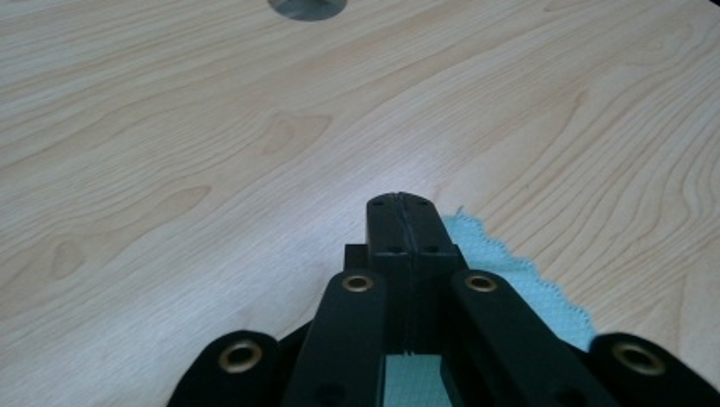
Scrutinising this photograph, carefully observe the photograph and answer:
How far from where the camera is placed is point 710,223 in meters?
0.175

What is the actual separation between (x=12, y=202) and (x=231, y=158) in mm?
88

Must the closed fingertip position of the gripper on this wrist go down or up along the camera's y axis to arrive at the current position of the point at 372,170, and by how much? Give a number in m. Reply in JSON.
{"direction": "up", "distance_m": 0.023}

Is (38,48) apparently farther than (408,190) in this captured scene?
Yes

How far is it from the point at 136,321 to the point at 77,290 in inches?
1.04

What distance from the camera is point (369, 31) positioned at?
0.219m

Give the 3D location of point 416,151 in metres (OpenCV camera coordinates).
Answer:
(0.027, -0.025, 0.179)

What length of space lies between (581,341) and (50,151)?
0.231 m

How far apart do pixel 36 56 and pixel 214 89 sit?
93 mm

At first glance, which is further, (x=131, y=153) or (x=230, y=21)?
(x=230, y=21)

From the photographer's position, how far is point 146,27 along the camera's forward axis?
20.4 cm

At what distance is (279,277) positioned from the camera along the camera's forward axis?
0.145m

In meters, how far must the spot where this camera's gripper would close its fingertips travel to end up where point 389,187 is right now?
0.057

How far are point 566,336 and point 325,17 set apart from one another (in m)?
0.207

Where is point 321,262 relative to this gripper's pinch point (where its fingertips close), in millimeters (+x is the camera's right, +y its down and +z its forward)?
(-25, 16, 36)

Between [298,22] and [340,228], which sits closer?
[340,228]

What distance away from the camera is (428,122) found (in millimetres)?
189

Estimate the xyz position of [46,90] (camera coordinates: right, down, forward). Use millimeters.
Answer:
(-152, -55, 178)

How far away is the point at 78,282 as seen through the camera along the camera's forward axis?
0.450 feet

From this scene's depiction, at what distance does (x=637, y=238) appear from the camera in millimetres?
167

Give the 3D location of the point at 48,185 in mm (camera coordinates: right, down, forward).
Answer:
(-132, -8, 155)

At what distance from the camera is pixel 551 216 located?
6.64 inches

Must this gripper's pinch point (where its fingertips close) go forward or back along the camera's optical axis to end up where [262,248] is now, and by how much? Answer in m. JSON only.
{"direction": "forward", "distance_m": 0.036}

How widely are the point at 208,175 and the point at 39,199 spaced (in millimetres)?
67

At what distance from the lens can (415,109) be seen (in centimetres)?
19.3
